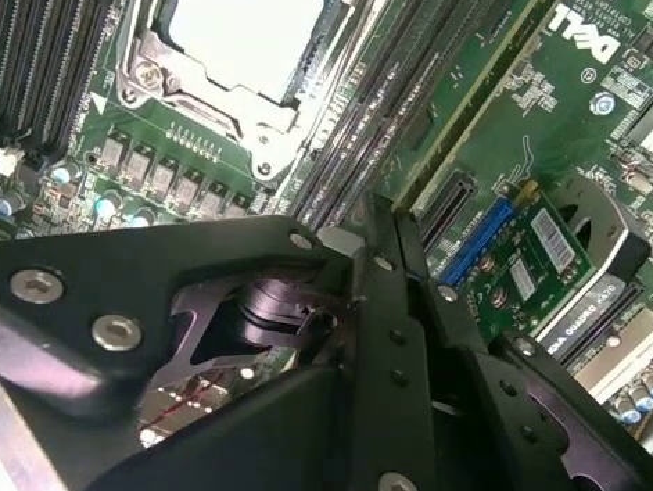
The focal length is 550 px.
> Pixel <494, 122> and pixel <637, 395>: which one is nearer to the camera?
pixel <494, 122>
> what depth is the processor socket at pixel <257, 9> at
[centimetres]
about 18.1 centimeters
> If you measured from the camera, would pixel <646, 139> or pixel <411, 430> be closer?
pixel <411, 430>
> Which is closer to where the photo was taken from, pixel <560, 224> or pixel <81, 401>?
pixel <81, 401>
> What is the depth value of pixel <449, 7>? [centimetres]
about 17.8 centimeters
